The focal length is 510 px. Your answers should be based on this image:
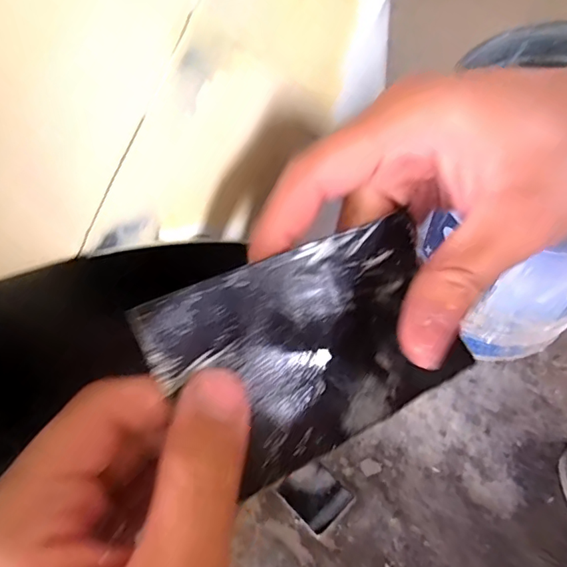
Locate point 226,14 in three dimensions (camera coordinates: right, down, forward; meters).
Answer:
(-0.018, -0.084, 0.163)

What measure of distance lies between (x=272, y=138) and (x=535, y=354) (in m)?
0.680

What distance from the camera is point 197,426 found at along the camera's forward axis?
14.1 cm

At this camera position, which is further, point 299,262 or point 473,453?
point 473,453

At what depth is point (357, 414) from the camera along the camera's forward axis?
179 mm

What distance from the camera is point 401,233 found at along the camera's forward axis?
0.201 metres

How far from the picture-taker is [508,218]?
0.173 meters

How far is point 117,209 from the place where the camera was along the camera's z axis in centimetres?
15.4

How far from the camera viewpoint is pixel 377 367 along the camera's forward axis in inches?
7.40

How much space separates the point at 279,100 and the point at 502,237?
0.098 m

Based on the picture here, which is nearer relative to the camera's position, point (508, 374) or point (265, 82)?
point (265, 82)

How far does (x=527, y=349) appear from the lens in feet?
2.380

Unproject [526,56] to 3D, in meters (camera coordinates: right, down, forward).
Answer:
(0.283, -0.264, 0.608)

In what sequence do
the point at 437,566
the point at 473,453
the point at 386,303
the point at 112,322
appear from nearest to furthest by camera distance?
1. the point at 386,303
2. the point at 112,322
3. the point at 437,566
4. the point at 473,453

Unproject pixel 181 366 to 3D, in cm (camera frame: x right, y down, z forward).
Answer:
(-3.2, 2.6, 15.6)

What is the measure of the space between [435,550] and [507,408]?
0.725ft

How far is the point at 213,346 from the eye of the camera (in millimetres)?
162

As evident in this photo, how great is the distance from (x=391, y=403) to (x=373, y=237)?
0.203 ft

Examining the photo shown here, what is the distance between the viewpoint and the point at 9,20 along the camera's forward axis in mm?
110

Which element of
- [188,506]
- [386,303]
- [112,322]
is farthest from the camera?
[112,322]

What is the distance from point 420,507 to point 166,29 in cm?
65.3

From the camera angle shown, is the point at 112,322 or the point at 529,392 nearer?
the point at 112,322

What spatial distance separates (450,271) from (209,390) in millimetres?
90
